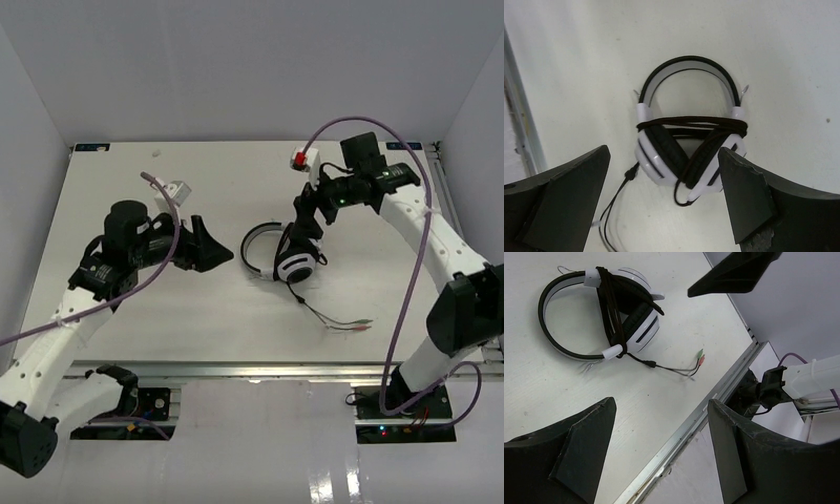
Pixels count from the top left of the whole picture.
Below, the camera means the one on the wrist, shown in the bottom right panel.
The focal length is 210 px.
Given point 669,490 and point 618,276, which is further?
point 669,490

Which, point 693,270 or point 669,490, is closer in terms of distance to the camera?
point 669,490

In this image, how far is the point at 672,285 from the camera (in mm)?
539

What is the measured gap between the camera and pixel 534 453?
64 mm

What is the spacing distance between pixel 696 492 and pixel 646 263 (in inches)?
21.54

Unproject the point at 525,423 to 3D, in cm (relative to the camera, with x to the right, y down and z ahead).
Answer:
(-20.9, 6.4, 29.9)

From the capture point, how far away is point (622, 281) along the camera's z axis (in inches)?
13.50

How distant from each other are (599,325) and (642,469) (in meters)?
0.287

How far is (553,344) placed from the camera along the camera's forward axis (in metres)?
0.314

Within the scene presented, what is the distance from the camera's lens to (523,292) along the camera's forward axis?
332 millimetres

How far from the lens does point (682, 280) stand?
1.860 feet

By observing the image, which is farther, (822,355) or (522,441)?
(822,355)

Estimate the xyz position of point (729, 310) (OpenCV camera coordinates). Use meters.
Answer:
(0.201, -0.225, 0.670)

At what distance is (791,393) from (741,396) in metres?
0.136

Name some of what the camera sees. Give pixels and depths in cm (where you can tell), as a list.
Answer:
- black cable [611, 315]
- plugs [698, 357]: 54.0 cm

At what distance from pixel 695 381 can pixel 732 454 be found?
0.424 m

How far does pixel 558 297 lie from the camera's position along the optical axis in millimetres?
363

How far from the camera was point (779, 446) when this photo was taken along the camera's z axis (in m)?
0.060
